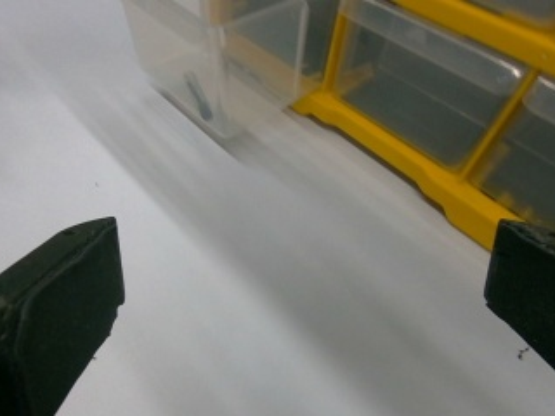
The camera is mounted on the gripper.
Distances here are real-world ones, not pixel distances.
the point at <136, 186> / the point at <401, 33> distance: 19.2 cm
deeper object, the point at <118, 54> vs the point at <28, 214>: the point at <118, 54>
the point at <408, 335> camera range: 20.5 cm
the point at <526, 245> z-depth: 8.0 cm
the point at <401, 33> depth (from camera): 21.5 cm
